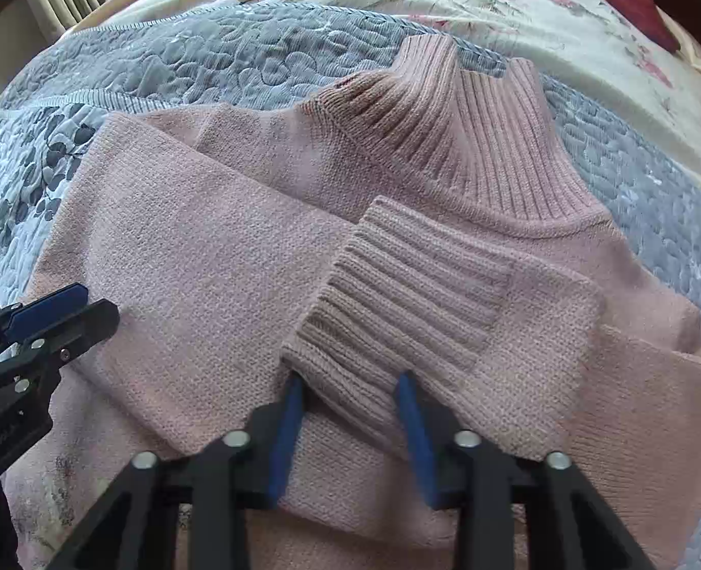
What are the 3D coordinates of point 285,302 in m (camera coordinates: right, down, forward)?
(-0.028, 0.007, 0.132)

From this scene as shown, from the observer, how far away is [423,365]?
11.2 cm

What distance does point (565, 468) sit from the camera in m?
0.058

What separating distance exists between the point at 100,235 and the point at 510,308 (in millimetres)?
205

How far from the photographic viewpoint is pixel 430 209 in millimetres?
152

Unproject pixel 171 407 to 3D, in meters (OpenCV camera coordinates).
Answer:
(-0.077, 0.051, 0.111)

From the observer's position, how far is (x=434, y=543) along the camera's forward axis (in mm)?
93

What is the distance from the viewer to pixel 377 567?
0.309 feet

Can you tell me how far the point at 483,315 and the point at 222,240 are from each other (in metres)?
0.118

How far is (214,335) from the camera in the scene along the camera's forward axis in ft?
0.406

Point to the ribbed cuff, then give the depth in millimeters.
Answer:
(402, 297), 119 millimeters

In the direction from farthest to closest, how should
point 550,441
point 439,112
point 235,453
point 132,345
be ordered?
point 439,112
point 132,345
point 550,441
point 235,453

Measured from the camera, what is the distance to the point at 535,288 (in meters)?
0.117

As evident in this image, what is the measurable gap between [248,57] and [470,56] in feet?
0.591

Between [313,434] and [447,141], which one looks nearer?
[313,434]

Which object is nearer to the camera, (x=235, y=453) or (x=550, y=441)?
(x=235, y=453)

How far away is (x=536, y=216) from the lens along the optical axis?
5.90 inches

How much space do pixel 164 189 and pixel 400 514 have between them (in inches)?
7.41
